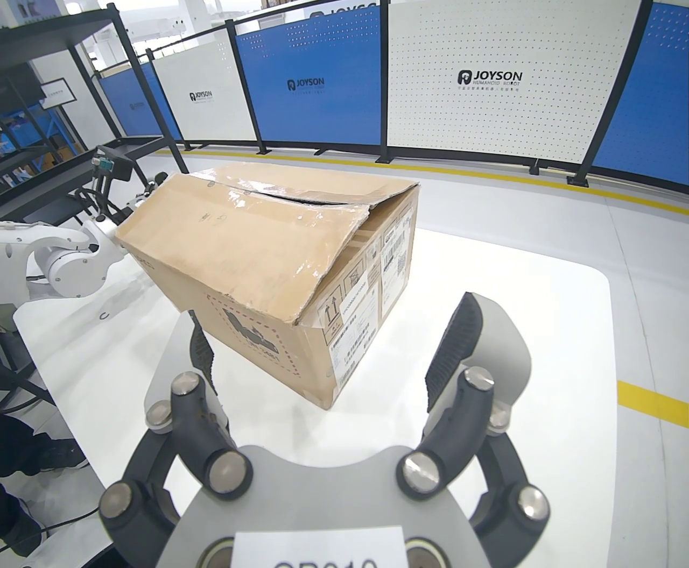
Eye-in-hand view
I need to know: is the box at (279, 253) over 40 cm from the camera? no
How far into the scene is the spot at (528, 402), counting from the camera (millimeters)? 278 mm
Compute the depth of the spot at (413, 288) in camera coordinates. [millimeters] 411 mm
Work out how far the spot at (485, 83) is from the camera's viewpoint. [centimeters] 168.9 cm
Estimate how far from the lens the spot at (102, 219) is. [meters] 0.408 m
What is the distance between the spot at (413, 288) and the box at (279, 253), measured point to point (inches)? 10.2 in
